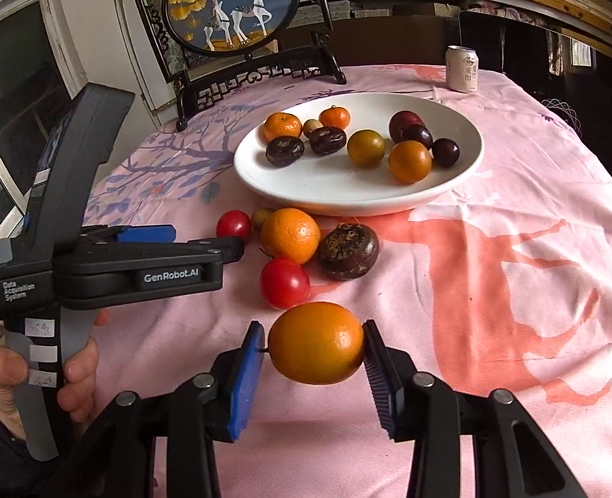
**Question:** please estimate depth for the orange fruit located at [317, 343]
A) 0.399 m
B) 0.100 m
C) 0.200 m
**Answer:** B) 0.100 m

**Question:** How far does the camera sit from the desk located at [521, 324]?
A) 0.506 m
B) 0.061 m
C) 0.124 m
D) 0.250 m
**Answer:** C) 0.124 m

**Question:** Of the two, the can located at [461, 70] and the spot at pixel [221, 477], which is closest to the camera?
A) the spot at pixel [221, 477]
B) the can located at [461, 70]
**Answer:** A) the spot at pixel [221, 477]

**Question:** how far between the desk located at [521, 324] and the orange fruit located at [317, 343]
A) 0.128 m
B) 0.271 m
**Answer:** A) 0.128 m

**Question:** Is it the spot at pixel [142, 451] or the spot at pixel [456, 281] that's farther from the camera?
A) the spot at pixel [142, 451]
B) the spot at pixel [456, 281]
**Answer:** B) the spot at pixel [456, 281]

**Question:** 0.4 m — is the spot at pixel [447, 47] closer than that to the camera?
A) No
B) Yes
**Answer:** A) No

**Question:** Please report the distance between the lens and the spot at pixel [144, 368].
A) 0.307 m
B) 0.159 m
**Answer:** B) 0.159 m

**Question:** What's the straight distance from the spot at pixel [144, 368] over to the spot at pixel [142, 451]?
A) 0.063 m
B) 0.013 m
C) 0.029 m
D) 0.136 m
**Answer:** D) 0.136 m

